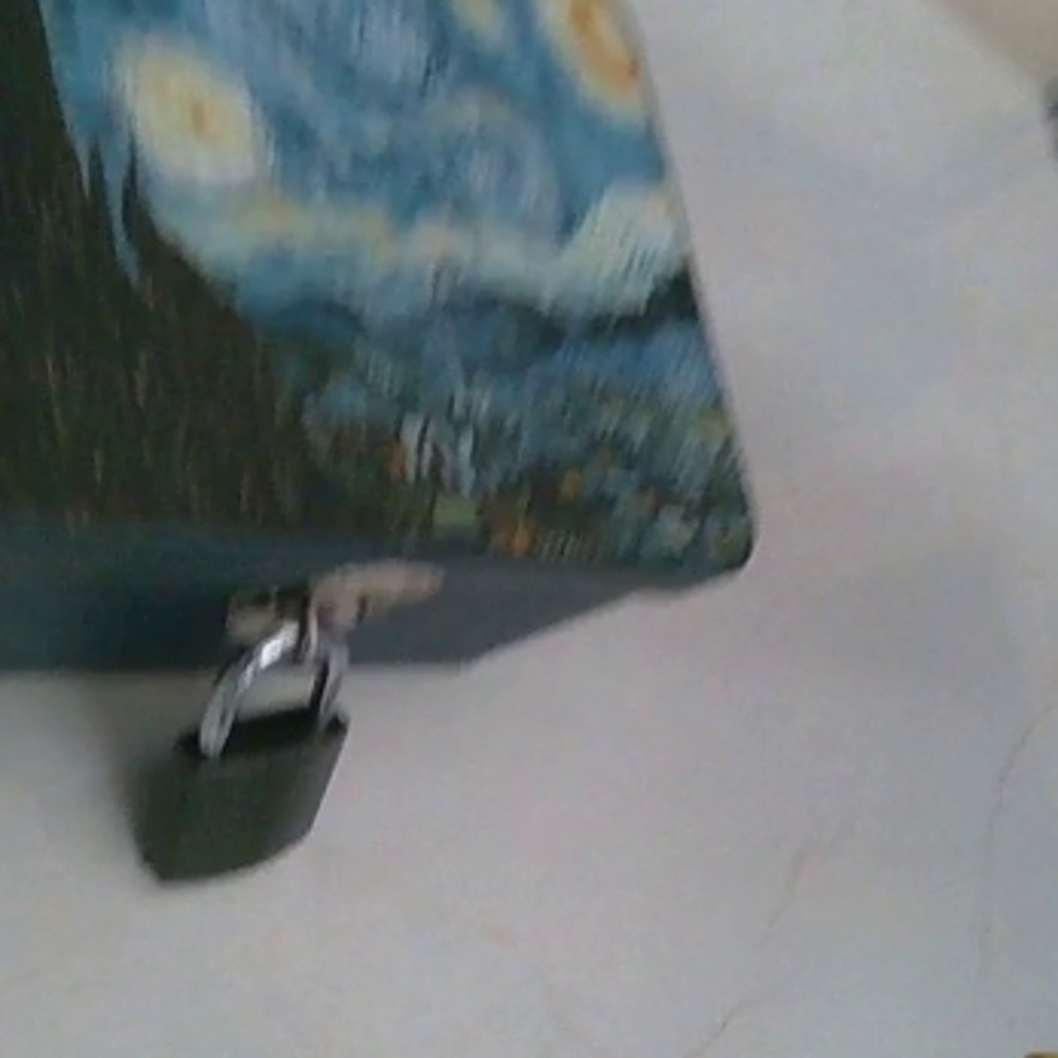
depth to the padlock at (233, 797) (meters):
0.197
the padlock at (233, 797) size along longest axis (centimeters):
5.1
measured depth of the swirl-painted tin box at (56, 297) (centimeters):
13.9
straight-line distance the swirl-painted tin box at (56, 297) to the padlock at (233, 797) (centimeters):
8.7
